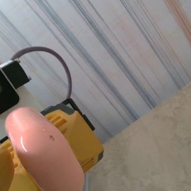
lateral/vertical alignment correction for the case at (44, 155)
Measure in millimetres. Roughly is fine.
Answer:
That's 32 mm to the left and 4 mm up.
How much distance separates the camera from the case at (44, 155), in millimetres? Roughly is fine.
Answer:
Somewhere near 90 mm.
